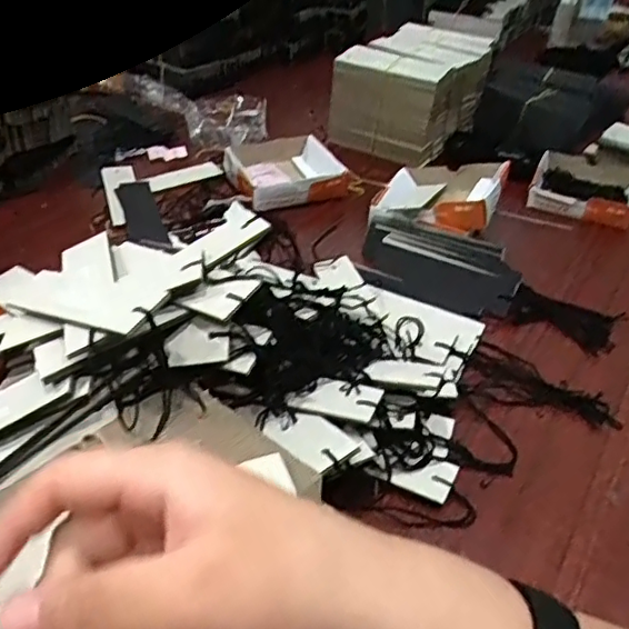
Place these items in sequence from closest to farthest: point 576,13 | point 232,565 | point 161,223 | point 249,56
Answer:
1. point 232,565
2. point 161,223
3. point 249,56
4. point 576,13

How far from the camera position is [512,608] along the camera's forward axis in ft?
0.768

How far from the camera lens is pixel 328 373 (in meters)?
0.417

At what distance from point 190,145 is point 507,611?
68.9 cm

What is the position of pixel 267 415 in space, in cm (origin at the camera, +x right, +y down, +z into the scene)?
(-2.8, 6.0, 38.9)

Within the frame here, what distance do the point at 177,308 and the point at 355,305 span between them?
0.138 metres

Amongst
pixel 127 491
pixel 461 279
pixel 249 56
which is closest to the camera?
pixel 127 491

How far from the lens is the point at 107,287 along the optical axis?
383 millimetres

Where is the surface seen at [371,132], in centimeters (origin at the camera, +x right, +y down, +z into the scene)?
(7.3, -23.1, 82.5)

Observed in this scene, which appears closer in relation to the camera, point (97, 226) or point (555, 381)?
point (555, 381)

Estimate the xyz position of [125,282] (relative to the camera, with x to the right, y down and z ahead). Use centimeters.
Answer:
(-11.2, -1.9, 38.3)

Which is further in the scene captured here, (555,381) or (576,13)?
(576,13)

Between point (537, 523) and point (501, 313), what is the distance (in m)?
0.209

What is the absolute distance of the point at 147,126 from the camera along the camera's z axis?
0.831 meters

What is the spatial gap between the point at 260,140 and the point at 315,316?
459 mm

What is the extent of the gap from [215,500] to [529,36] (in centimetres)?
149.3

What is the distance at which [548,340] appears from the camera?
553 millimetres

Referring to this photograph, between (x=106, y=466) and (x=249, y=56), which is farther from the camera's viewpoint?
(x=249, y=56)

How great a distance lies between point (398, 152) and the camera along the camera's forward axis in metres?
0.817

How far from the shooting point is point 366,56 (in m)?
0.833

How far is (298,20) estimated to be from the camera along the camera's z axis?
1107 millimetres

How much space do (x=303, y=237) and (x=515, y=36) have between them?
100.7cm

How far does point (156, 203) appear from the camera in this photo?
66.6 centimetres
